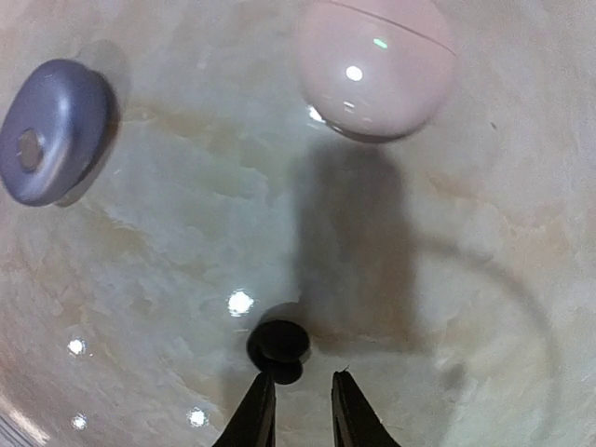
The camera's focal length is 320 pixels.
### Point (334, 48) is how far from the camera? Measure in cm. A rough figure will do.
8 cm

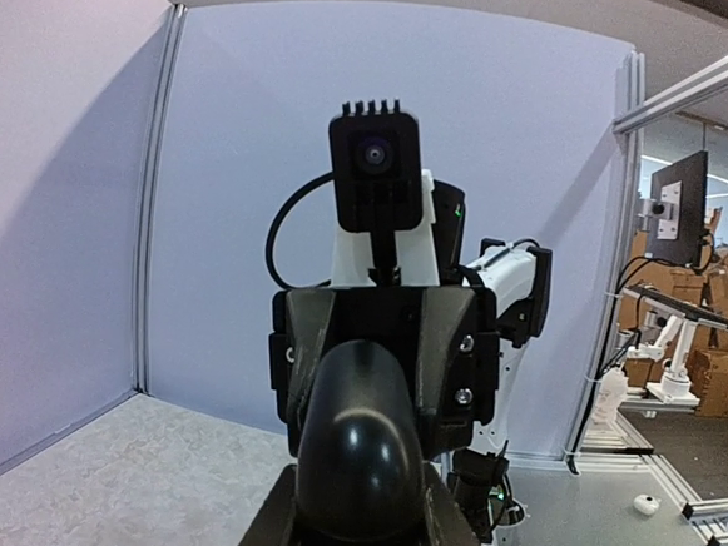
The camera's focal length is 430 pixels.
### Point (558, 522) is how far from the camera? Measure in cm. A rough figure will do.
61 cm

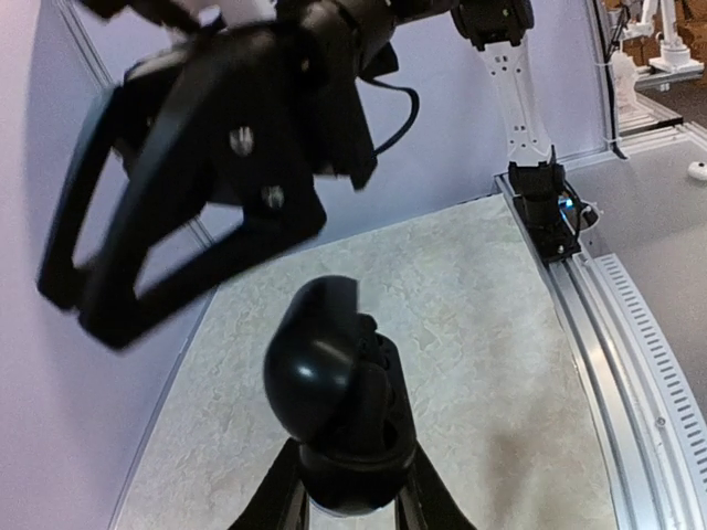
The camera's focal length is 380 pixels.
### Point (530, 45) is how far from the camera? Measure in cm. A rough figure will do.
60 cm

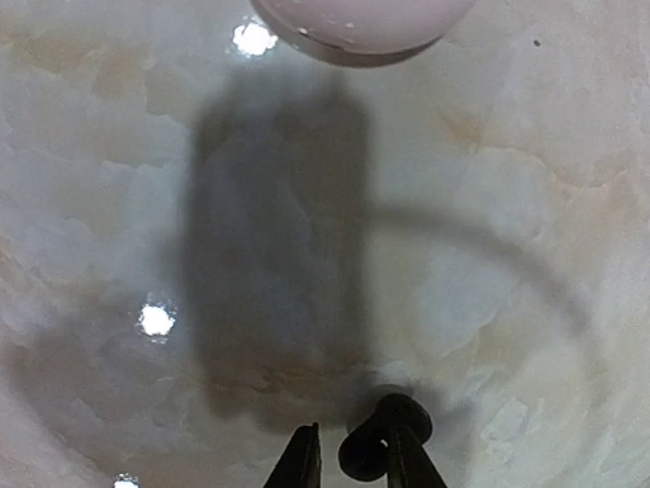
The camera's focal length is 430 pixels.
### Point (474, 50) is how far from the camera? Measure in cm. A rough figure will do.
9 cm

